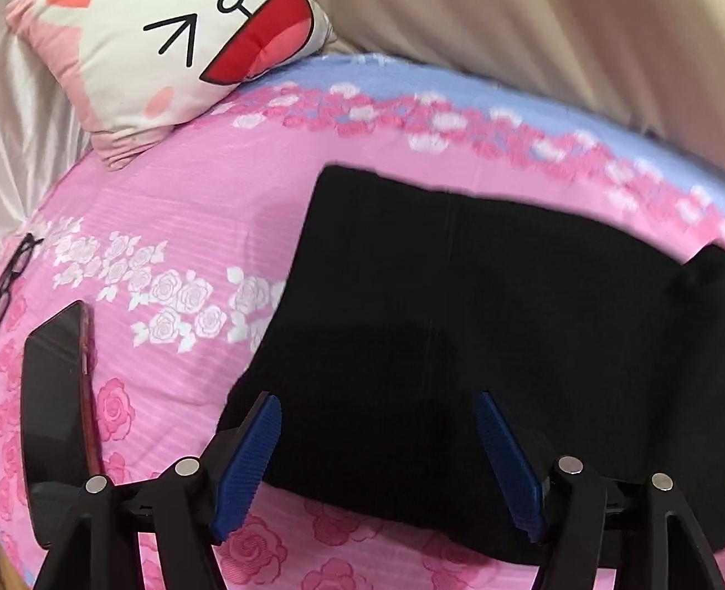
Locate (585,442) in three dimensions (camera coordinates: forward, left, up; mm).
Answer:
(126, -105, -69)

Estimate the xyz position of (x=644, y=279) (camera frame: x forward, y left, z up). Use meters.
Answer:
(0.165, -0.180, 0.012)

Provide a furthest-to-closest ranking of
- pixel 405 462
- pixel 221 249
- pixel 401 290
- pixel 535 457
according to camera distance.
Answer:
pixel 221 249 → pixel 401 290 → pixel 405 462 → pixel 535 457

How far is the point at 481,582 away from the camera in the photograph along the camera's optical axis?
10.4 centimetres

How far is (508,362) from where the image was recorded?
14.7 centimetres

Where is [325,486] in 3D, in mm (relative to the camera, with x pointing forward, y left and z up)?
(128, 16, -80)

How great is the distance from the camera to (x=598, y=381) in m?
0.139

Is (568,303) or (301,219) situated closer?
(568,303)

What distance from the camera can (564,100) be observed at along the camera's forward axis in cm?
35.3

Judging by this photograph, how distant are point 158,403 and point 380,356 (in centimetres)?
12.3

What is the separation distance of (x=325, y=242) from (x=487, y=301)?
0.294 ft

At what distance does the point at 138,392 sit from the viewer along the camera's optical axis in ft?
0.521

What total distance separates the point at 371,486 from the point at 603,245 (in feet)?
0.633

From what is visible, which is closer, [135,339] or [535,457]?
[535,457]

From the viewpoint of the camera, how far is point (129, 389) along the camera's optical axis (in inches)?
6.29

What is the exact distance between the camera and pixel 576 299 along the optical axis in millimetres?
160

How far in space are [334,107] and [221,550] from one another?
1.310ft

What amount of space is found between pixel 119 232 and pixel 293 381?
0.227m

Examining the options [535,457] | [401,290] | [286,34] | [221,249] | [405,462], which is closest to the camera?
[535,457]

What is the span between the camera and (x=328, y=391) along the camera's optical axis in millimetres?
143

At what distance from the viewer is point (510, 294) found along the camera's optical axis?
162 mm

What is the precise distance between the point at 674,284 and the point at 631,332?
69mm
